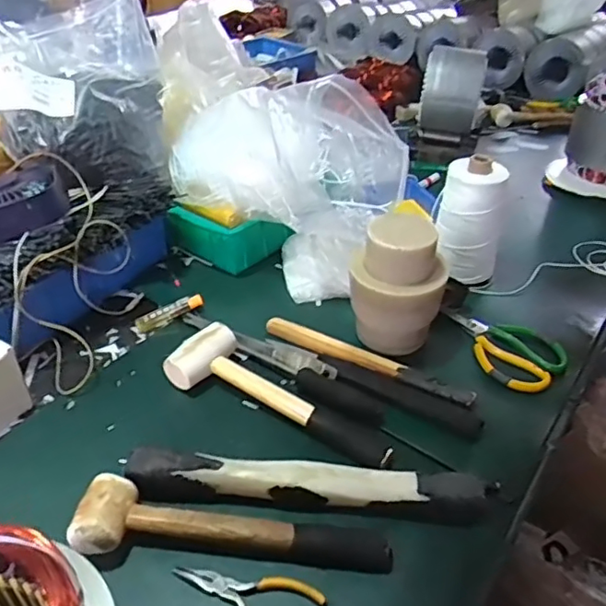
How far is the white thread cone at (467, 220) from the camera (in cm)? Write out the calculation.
Opposite edges: (482, 154), (463, 284)
True span ≈ 18.5 cm
Apparent span = √((482 − 463)² + (284 − 154)²) = 131 px
Focal length ≈ 580 px
Distance from the camera = focal length × true span / apparent span = 580 × 18.5 / 131 = 81.9 cm
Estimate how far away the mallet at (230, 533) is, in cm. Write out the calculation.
Opposite edges: (66, 529), (391, 550)
True span ≈ 27.5 cm
Apparent span = √((391 − 66)² + (550 − 529)²) = 326 px
Distance from the camera = focal length × true span / apparent span = 580 × 27.5 / 326 = 48.9 cm
